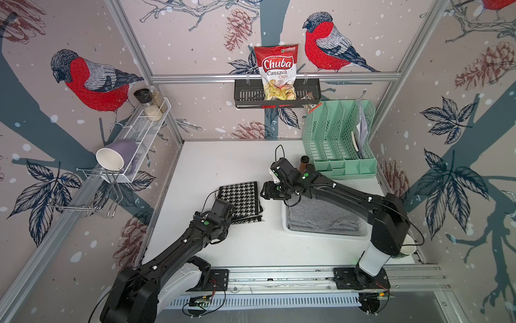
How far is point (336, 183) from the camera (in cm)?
55.0
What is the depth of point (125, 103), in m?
0.82
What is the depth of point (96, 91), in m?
0.69
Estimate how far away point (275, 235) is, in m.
0.86
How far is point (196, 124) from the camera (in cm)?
120.5
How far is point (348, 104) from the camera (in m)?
1.06
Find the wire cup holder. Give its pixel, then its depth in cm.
(97, 192), 68.0 cm
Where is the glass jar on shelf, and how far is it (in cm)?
(157, 97), 86.2 cm
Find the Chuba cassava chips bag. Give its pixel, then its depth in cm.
(278, 81), 86.6 cm
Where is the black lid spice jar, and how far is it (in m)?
(153, 113), 0.845 m
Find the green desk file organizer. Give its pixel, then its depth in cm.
(335, 133), 112.7 cm
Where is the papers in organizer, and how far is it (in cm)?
(359, 136), 94.0 cm
